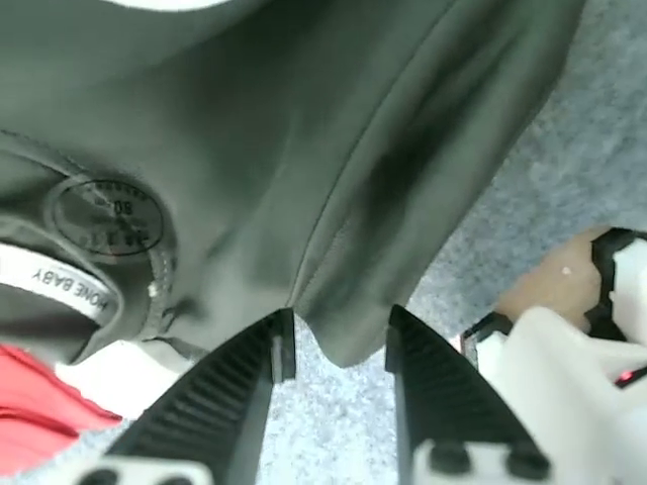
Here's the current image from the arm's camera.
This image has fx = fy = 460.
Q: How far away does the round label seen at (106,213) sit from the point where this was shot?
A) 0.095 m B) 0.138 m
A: B
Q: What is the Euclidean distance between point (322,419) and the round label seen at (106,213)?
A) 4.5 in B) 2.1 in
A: A
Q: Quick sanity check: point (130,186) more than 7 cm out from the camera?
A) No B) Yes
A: B
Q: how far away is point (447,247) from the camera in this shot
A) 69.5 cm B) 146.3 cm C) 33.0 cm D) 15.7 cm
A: D
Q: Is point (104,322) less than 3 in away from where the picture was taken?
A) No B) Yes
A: A
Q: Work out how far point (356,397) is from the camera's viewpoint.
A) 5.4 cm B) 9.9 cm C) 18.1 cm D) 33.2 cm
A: C
